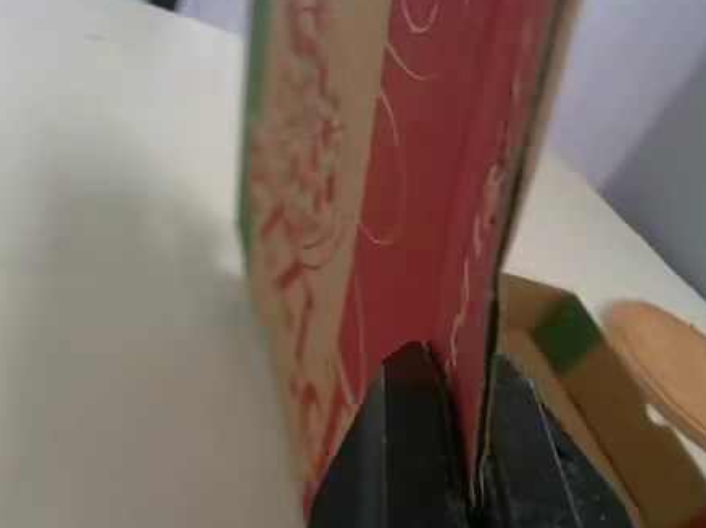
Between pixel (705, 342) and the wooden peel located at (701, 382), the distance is 91 mm.
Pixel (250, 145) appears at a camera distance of 255 mm.
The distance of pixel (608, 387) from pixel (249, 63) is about 270 mm.
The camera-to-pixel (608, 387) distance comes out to 368 mm.
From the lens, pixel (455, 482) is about 64 mm away.
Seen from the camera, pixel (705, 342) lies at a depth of 583 mm.
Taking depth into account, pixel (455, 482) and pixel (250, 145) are 210 mm apart.
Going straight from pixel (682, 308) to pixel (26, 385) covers 626 mm.
